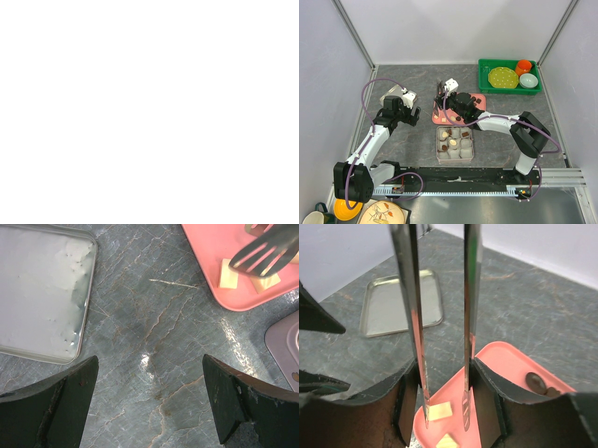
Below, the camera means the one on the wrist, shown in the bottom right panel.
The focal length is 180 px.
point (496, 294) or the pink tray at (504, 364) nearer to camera The pink tray at (504, 364), by the look of it.
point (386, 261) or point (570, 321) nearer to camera Point (570, 321), by the look of it.
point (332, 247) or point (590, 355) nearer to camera Point (590, 355), by the look of it.
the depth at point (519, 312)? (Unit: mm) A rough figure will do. Roughly 387 mm from the viewpoint.
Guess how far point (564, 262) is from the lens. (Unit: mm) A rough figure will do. About 436 mm.
